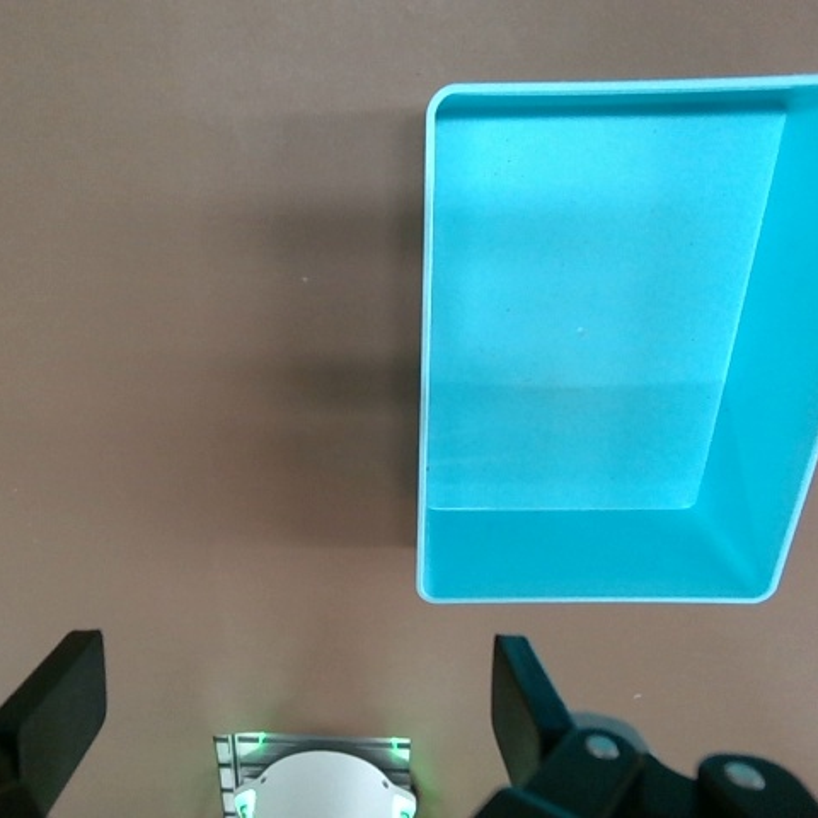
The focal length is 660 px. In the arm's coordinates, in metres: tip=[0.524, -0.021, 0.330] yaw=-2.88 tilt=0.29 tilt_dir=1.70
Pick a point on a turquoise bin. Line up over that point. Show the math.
Turquoise bin: at (653, 254)
Where the gripper would land: (346, 311)
Error right in the picture ≈ 0.208 m
Error up in the picture ≈ 0.041 m
Picture right, in the arm's axes = (cos(yaw), sin(yaw)) = (cos(-2.88), sin(-2.88)) = (-0.966, -0.259)
Picture up, in the arm's axes = (-sin(yaw), cos(yaw)) = (0.259, -0.966)
Move = error right * picture right + error up * picture up = 0.208 * (-0.966, -0.259) + 0.041 * (0.259, -0.966) = (-0.190, -0.093) m
Goal = tip + move = (0.524, -0.021) + (-0.190, -0.093) = (0.334, -0.114) m
Distance to move = sqrt((-0.190)^2 + (-0.093)^2) = 0.212 m
Lined up before the move (within 0.02 m)? 0.212 >= 0.02, so no
